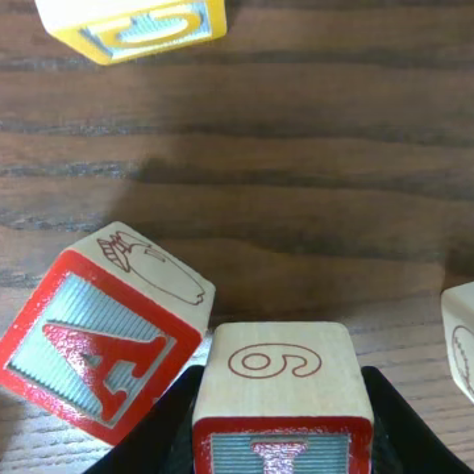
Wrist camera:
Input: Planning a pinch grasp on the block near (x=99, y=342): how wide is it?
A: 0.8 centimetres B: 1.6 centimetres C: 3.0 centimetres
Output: C
